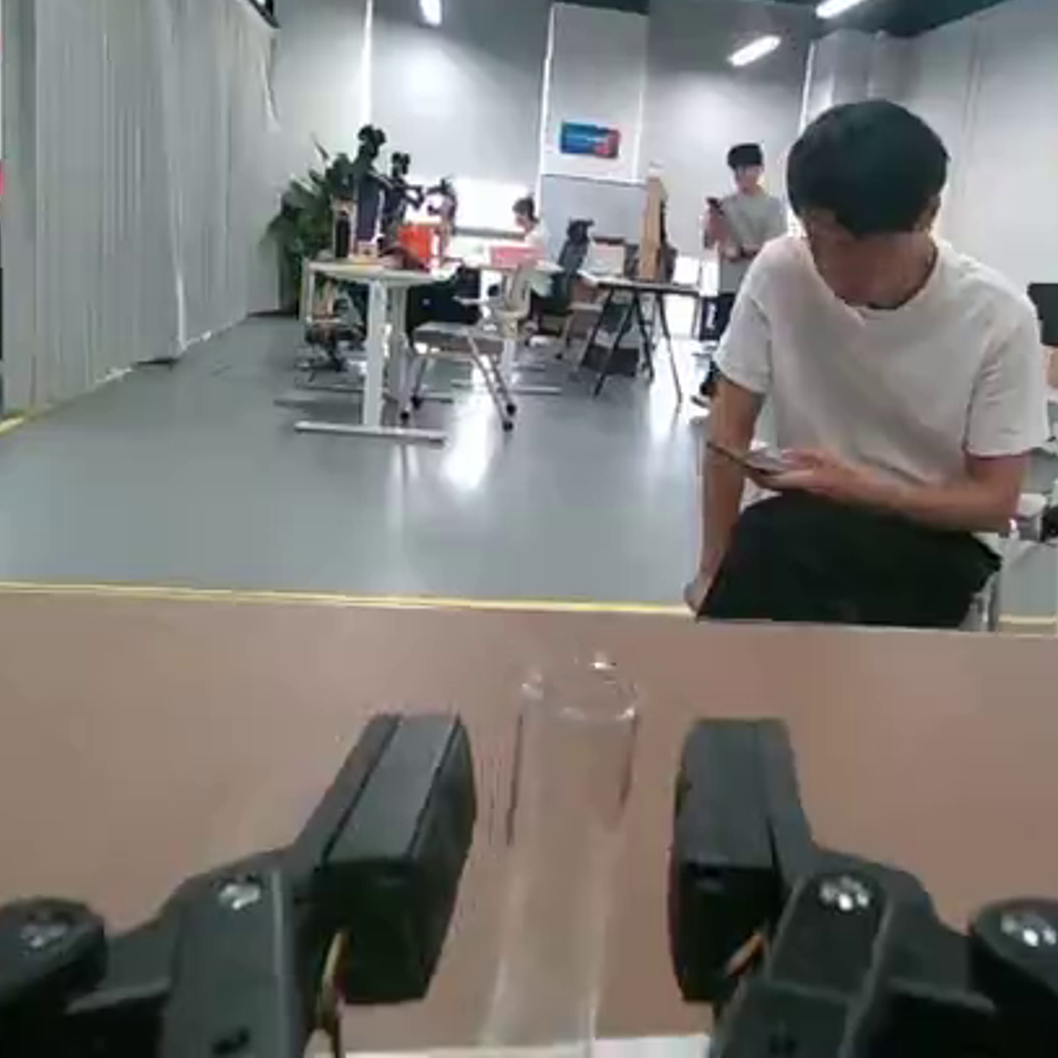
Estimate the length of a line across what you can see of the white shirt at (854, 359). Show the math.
True size ≈ 47.2 cm
Opposite edges: (718, 354), (1043, 366)
Size in the image = √((1043 − 718)² + (366 − 354)²) = 325 px
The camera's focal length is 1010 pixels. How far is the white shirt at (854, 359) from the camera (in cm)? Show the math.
Depth = focal length × true size ÷ size in the image = 1010 × 47.2 ÷ 325 = 146.7 cm
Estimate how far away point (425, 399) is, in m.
5.343
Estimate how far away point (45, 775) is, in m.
0.417
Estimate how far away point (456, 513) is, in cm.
345.8
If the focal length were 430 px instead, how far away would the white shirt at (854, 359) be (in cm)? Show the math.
Depth = focal length × true size ÷ size in the image = 430 × 47.2 ÷ 325 = 62.4 cm
